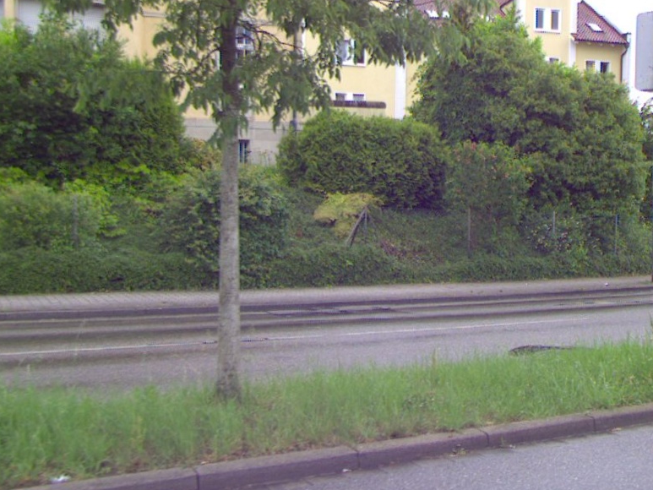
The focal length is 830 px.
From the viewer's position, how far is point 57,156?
17.8 meters

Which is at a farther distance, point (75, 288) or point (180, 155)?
point (180, 155)

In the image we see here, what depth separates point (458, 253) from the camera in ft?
65.0

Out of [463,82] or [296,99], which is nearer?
[296,99]

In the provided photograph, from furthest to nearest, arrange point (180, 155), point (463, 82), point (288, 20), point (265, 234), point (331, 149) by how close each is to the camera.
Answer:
point (463, 82) > point (331, 149) > point (180, 155) > point (265, 234) > point (288, 20)

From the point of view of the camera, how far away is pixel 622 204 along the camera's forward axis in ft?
77.2

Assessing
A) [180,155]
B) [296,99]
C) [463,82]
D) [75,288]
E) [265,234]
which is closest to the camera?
[296,99]

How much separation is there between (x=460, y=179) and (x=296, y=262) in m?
5.82

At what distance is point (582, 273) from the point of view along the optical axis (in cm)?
2127

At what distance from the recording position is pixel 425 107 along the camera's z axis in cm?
2413

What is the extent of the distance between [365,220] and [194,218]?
5.26 m

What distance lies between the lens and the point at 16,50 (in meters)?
17.0

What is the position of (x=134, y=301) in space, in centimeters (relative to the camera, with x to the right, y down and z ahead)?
(-301, 85, 1376)

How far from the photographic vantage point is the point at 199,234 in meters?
16.2

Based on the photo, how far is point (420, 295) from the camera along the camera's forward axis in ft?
53.2

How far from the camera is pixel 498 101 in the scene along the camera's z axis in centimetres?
2232

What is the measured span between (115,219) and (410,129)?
25.4 ft

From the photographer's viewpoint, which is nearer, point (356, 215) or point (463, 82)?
point (356, 215)

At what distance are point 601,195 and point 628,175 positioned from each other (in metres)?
1.11

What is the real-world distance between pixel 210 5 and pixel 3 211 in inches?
421

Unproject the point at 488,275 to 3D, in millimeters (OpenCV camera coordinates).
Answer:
(3896, 712, 19579)

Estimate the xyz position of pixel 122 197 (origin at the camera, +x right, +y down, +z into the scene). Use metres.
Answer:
(-4.23, -0.97, 18.10)

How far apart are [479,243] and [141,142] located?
8.18 m
